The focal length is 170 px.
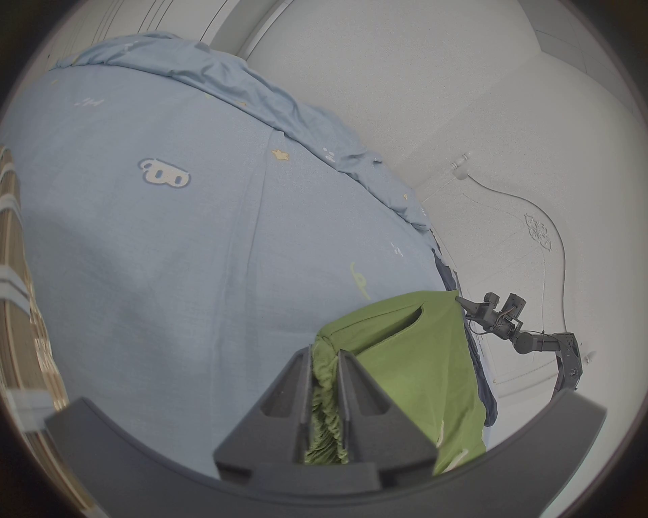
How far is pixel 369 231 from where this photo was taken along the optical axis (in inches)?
12.55

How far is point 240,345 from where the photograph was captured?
0.094 m

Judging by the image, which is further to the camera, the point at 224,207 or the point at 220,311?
the point at 224,207

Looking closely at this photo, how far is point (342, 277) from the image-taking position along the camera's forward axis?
19.6cm

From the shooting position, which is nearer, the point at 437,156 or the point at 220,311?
the point at 220,311

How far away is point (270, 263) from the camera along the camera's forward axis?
5.60 inches

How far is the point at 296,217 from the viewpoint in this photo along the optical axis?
199mm

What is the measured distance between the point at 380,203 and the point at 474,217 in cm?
78.4

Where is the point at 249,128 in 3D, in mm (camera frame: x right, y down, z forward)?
(-128, -226, 243)

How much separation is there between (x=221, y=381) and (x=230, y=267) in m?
0.075

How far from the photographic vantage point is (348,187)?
381mm

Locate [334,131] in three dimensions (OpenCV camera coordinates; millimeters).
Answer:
(27, -341, 401)

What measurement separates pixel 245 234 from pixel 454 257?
111.5cm

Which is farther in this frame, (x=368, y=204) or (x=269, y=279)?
(x=368, y=204)

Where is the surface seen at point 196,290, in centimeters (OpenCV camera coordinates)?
(-7.9, 1.9, 9.3)

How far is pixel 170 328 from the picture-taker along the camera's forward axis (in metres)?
0.072

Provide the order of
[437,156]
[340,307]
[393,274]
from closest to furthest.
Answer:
[340,307], [393,274], [437,156]

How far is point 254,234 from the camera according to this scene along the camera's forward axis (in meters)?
0.146

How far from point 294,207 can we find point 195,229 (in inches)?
4.73

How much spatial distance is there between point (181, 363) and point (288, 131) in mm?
419

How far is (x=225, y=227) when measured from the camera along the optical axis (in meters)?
0.130

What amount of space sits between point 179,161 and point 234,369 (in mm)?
186

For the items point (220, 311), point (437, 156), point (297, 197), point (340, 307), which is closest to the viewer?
point (220, 311)
